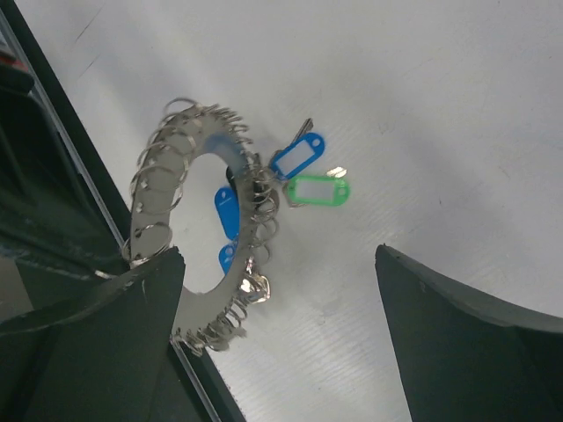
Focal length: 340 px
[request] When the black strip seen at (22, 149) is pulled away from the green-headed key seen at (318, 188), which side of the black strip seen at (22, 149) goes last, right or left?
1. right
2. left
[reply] 1. right
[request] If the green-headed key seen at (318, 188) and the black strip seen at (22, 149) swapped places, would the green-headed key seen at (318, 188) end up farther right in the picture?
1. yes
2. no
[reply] 2. no
